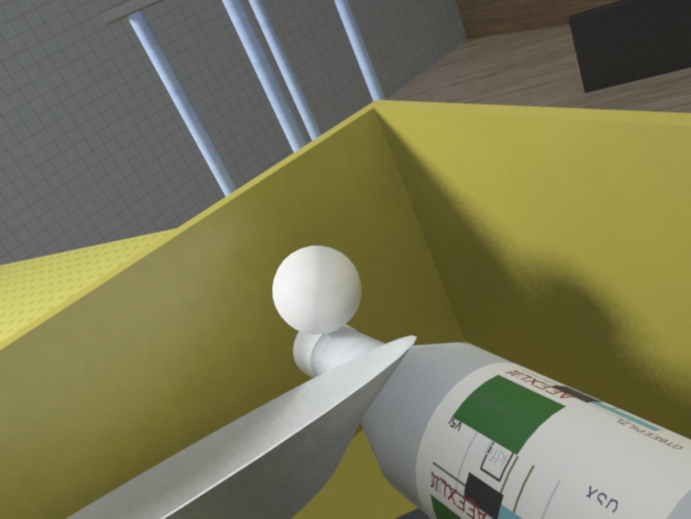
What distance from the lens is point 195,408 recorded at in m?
0.33

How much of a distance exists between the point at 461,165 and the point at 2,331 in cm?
65.7

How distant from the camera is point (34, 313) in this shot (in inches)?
30.35

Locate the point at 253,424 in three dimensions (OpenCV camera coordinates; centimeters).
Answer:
(-4.0, 7.3, 28.4)

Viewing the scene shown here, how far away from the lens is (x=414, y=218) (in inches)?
14.79

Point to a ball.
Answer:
(317, 290)

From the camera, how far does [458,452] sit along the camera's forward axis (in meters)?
0.19

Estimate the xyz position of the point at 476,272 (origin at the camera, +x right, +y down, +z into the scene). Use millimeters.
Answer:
(73, 7, 358)

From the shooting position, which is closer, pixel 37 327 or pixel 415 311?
pixel 37 327

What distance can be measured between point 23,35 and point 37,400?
8.236 ft

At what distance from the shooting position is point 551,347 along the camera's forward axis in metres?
0.34

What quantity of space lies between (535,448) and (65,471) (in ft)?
0.73

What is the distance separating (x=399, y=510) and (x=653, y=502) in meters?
0.20

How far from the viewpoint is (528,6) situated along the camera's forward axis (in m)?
3.50

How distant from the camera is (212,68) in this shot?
2.88 meters

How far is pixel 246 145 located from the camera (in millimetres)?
3048

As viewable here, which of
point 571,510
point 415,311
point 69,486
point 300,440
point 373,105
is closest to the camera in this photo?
point 300,440
